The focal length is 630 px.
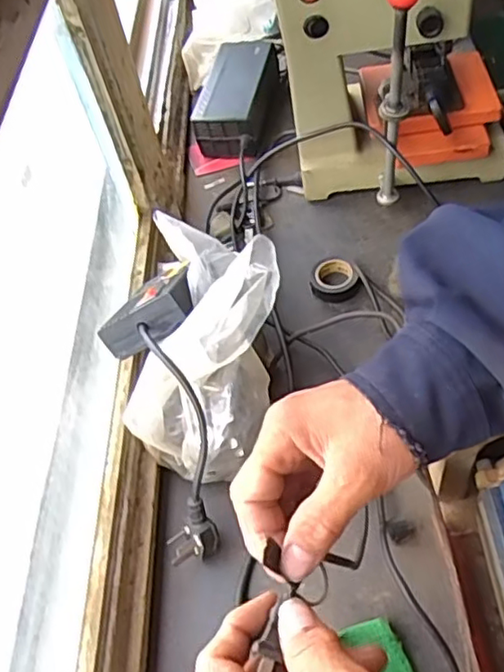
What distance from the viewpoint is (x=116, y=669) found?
427mm

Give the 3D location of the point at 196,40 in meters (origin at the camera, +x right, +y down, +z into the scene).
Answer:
(-0.065, -0.351, 0.730)

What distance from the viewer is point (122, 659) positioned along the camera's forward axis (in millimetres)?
432

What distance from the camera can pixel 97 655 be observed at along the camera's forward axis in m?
0.408

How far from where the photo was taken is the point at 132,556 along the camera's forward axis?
466 mm

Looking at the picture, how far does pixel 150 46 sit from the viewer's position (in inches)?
28.30

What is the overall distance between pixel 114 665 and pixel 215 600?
0.077m

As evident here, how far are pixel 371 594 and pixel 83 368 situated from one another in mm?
255

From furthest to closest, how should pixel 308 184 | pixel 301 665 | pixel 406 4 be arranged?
1. pixel 308 184
2. pixel 406 4
3. pixel 301 665

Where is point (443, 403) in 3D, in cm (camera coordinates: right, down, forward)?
(9.5, 3.3, 30.4)

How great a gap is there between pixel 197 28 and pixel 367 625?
2.111ft

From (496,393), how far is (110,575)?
0.912 ft

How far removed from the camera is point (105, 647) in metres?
0.415

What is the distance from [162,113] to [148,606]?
490mm

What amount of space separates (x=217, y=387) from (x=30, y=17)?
269 mm

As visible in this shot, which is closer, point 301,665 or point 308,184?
point 301,665

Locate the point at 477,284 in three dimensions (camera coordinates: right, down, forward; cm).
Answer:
(11.6, -2.7, 31.1)

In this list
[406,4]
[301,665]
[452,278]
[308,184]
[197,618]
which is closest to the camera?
[301,665]

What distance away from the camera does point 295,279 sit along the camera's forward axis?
59.9cm

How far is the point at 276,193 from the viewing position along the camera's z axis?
2.215ft

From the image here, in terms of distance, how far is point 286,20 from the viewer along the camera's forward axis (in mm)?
495

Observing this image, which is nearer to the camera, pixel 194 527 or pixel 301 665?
pixel 301 665

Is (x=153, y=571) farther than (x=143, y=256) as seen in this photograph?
No
